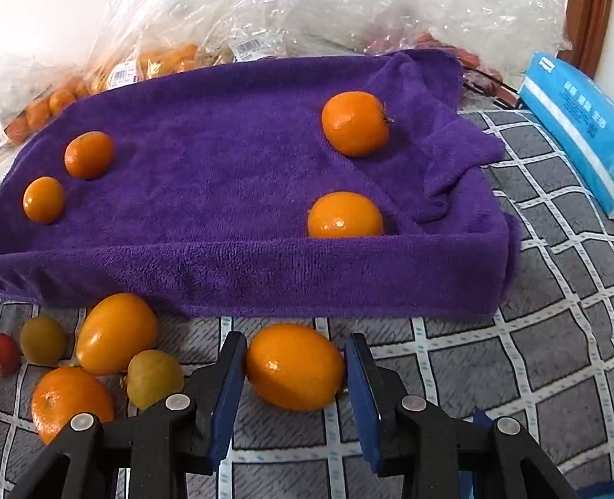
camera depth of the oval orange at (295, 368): 3.9in
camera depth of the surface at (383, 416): 2.9in
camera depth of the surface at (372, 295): 4.9in
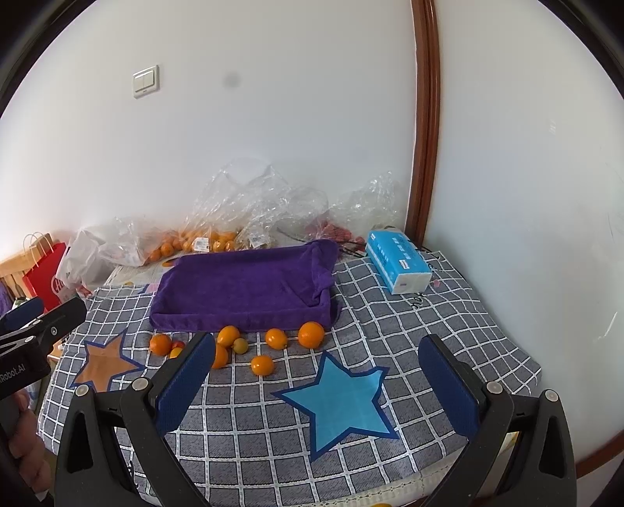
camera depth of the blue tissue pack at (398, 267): 17.1in
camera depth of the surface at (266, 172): 23.8in
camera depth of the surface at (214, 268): 20.6in
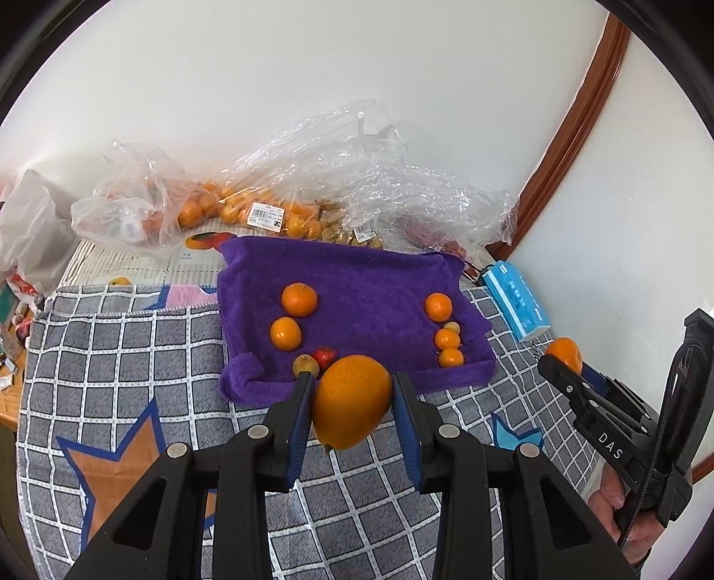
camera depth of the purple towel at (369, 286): 15.5in
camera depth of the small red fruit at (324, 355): 10.7in
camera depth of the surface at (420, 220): 16.6in
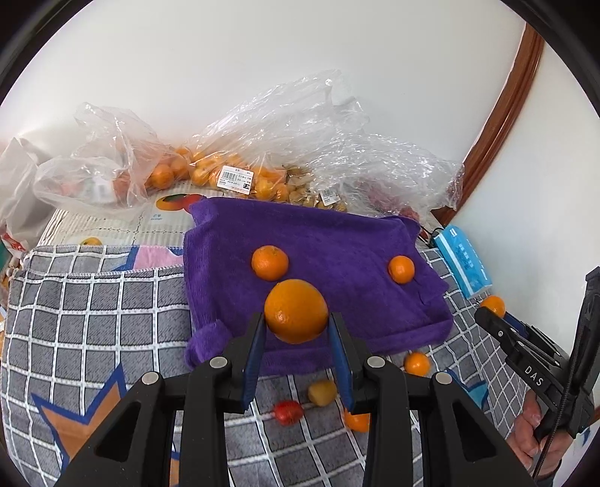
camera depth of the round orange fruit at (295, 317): 4.1in
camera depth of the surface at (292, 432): 6.5in
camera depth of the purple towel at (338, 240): 13.8in
